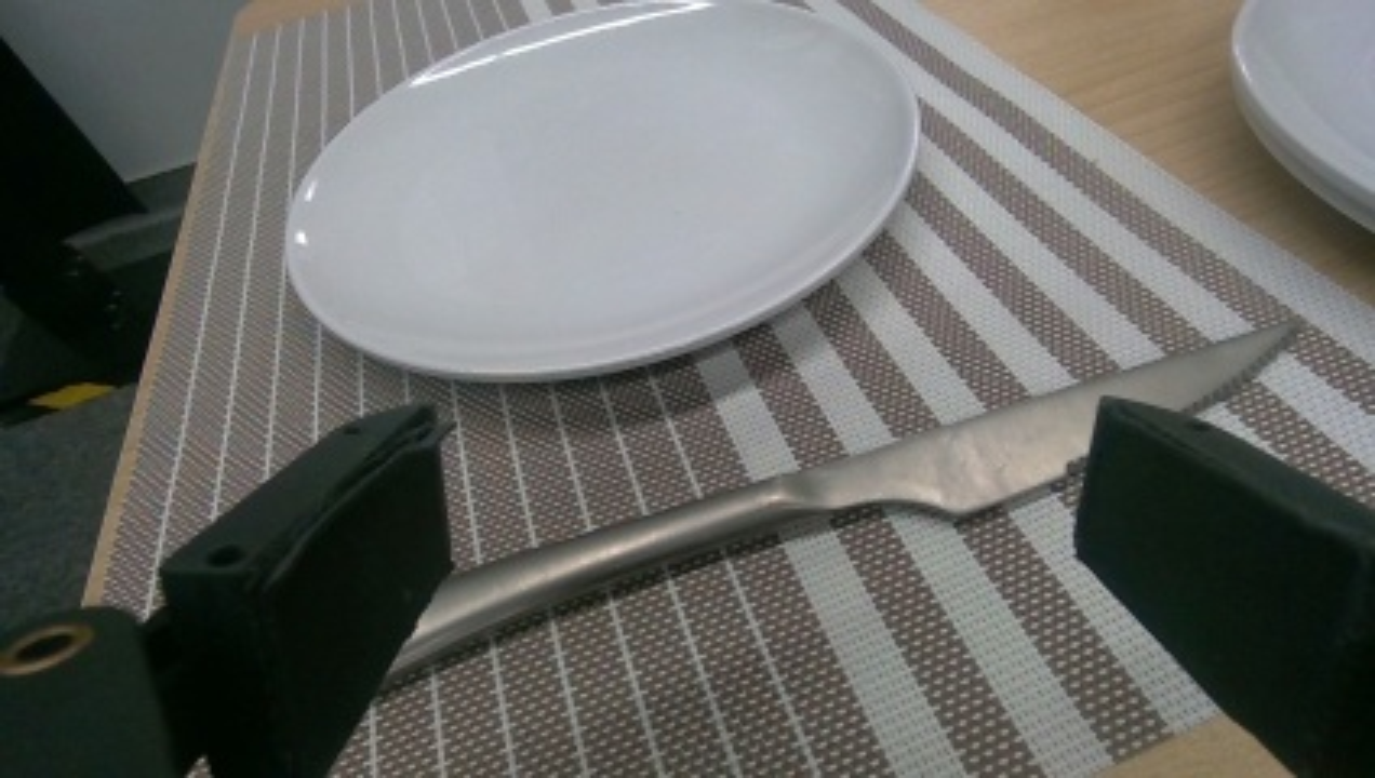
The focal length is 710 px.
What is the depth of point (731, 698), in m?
0.130
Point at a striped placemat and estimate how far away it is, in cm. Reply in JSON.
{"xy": [890, 640], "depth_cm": 13.2}
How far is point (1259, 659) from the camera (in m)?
0.068
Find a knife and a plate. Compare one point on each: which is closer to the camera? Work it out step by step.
Knife: at (951, 471), depth ~ 15.0 cm
Plate: at (633, 170), depth ~ 23.5 cm
Compare the depths: 15.0 < 23.5
Closer to the camera: knife
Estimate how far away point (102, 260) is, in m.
1.320
